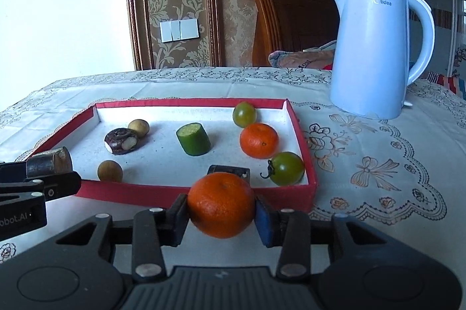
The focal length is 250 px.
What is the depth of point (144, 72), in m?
0.702
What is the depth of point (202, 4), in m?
1.005
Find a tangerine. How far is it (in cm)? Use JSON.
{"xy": [220, 199], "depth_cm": 12.1}
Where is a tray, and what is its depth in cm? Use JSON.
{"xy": [159, 170], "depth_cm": 27.0}
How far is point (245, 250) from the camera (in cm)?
17.5
